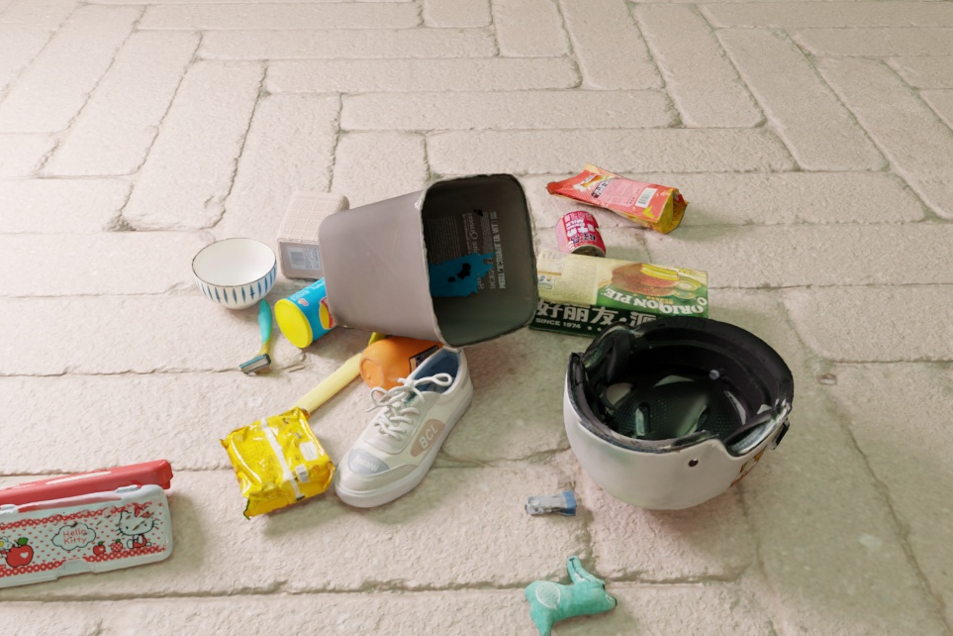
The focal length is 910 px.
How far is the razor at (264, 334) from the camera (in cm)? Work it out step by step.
Edge pixels: (267, 302), (244, 374)
True span across the view ≈ 10.2 cm
Span in the image = sqrt((267 - 244)^2 + (374 - 302)^2) = 76 px
Distance = focal length * true span / span in the image = 910 * 10.2 / 76 = 122.1 cm
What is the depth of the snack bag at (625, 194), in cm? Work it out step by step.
Edge pixels: (548, 183), (677, 226)
True span across the view ≈ 22.2 cm
Span in the image = sqrt((677 - 548)^2 + (226 - 183)^2) = 136 px
Distance = focal length * true span / span in the image = 910 * 22.2 / 136 = 148.5 cm
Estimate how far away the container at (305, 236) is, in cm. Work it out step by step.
Edge pixels: (323, 192), (290, 278)
True span across the view ≈ 13.7 cm
Span in the image = sqrt((323 - 290)^2 + (278 - 192)^2) = 92 px
Distance = focal length * true span / span in the image = 910 * 13.7 / 92 = 135.5 cm
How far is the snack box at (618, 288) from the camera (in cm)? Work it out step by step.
Edge pixels: (538, 289), (708, 311)
True span across the view ≈ 23.7 cm
Span in the image = sqrt((708 - 538)^2 + (311 - 289)^2) = 171 px
Distance = focal length * true span / span in the image = 910 * 23.7 / 171 = 126.1 cm
